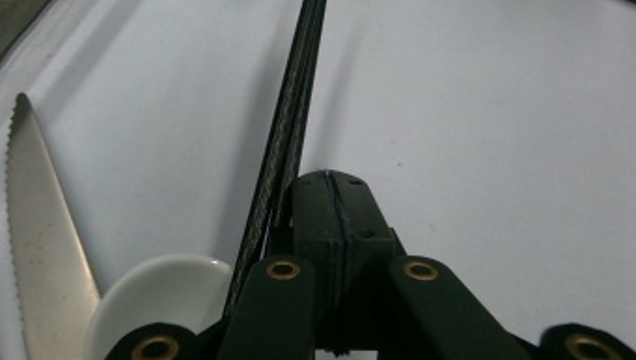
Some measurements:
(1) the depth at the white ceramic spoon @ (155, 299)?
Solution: 3.8 in from the camera.
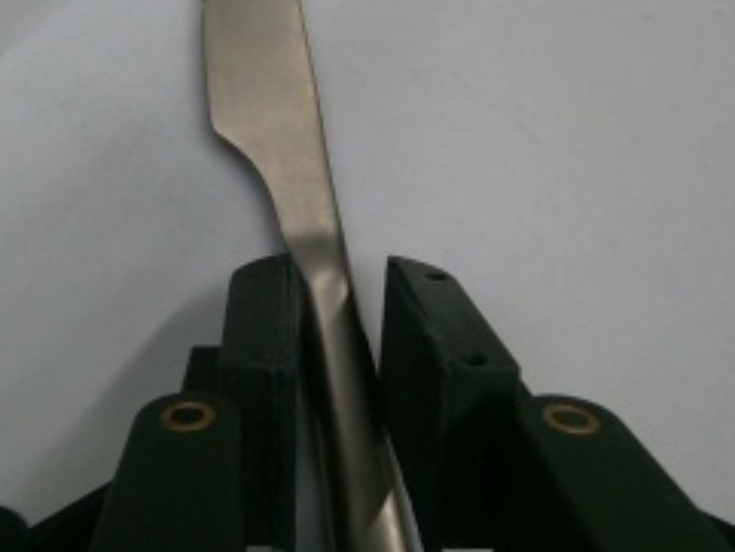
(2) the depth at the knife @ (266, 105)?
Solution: 4.9 in from the camera.
